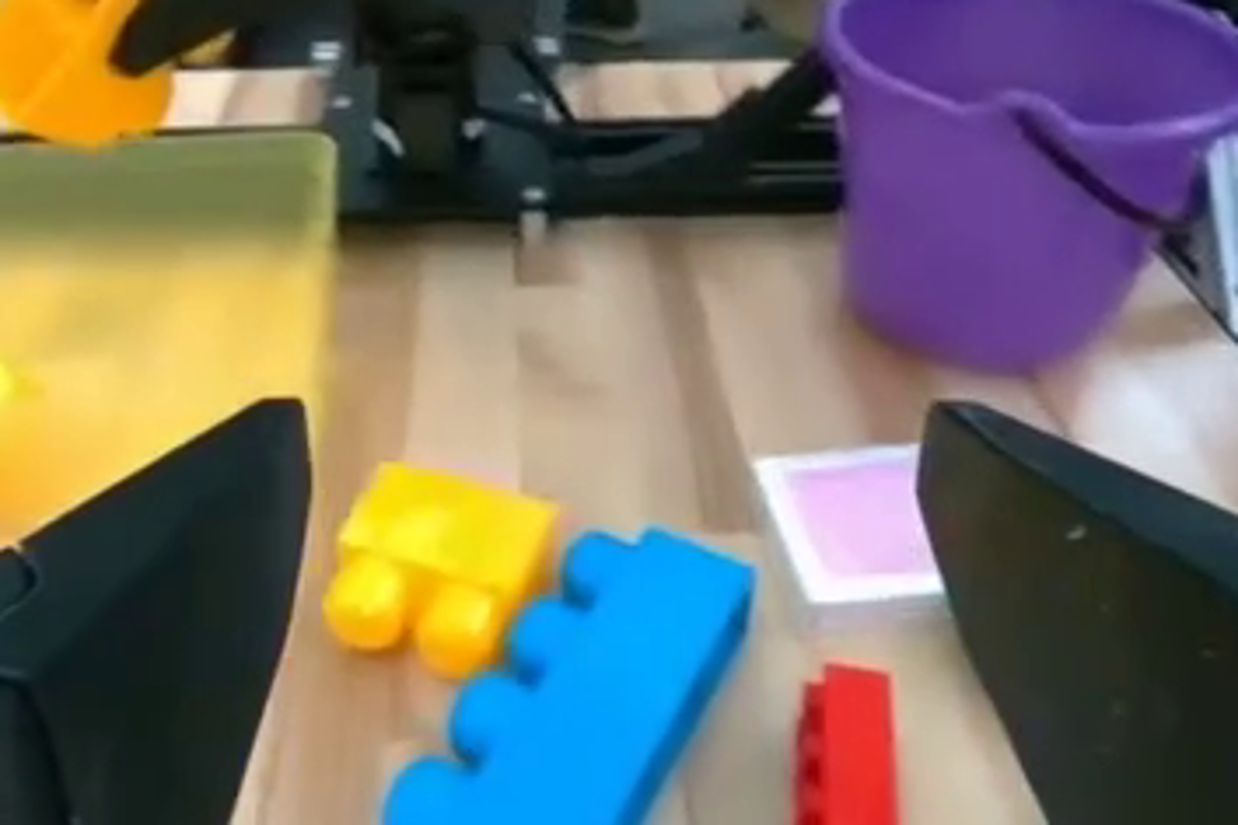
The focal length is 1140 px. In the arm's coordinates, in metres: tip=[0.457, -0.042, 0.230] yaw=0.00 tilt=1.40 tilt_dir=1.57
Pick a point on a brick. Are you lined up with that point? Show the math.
Brick: at (82, 8)
Going straight down, the gripper lands: below the picture
Gap right in the picture ≈ -0.140 m
Gap up in the picture ≈ 0.234 m
Picture right, in the arm's axes = (cos(yaw), sin(yaw)) = (cos(0.00), sin(0.00)) = (1.000, 0.000)
Picture up, in the arm's axes = (-sin(yaw), cos(yaw)) = (0.000, 1.000)
Move = gap right × picture right + gap up × picture up = -0.140 × (1.000, 0.000) + 0.234 × (0.000, 1.000) = (-0.140, 0.234) m
Goal = tip + move = (0.457, -0.042) + (-0.140, 0.234) = (0.317, 0.192) m
Distance to move = √((-0.140)² + 0.234²) = 0.273 m
Lined up (within 0.02 m)? 0.273 ≥ 0.02, so no
